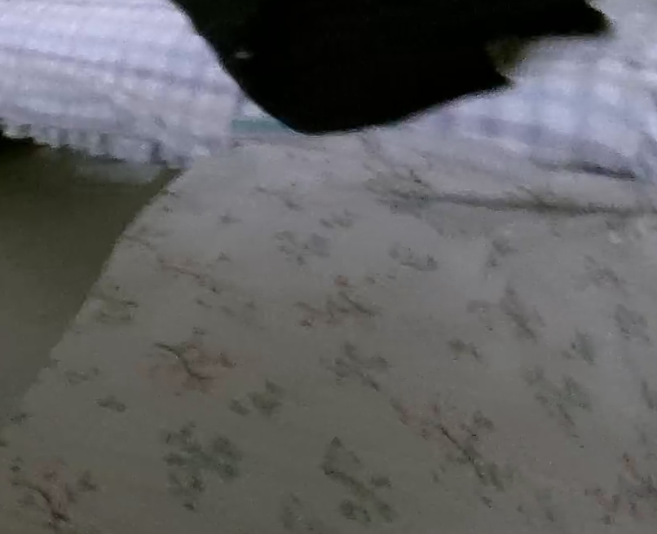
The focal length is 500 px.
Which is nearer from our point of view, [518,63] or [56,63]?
[518,63]

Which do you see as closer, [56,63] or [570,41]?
[570,41]

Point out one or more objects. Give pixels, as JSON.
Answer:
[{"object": "floral bedcover", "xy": [408, 402]}]

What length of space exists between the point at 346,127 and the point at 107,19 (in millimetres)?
343

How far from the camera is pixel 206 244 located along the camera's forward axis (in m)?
0.383

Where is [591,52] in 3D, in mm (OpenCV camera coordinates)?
(226, -189, 404)

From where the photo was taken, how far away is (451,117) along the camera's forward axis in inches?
16.57

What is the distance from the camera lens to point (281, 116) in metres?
0.473

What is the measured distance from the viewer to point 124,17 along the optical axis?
56.4 centimetres

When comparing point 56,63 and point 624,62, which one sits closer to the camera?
point 624,62

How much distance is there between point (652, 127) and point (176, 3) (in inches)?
19.20

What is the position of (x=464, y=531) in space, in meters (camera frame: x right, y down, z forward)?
(0.073, 0.128, 0.246)

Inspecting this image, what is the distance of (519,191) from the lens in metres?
0.424

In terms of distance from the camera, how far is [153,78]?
1.831ft

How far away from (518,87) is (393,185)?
13.5 centimetres

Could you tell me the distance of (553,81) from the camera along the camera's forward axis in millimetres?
406

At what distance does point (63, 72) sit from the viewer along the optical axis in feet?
1.963

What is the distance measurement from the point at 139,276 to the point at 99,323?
4.3 centimetres
